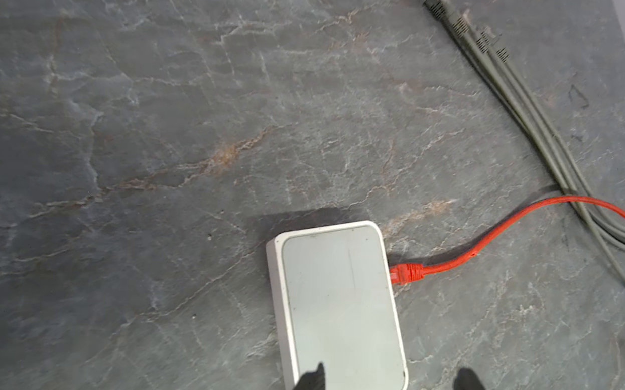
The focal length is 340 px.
Query: whether the spot at column 314, row 72 is farther from the viewer than the white switch box located at column 341, row 314
A) No
B) Yes
Result: B) Yes
Query: Determine whether the spot at column 553, row 310 or the red plug located at column 408, row 274 is closer to the camera.
A) the spot at column 553, row 310
B) the red plug located at column 408, row 274
Result: B) the red plug located at column 408, row 274
Query: depth of the spot at column 23, row 220
A) 0.18 metres
B) 0.68 metres
C) 0.35 metres
Result: A) 0.18 metres
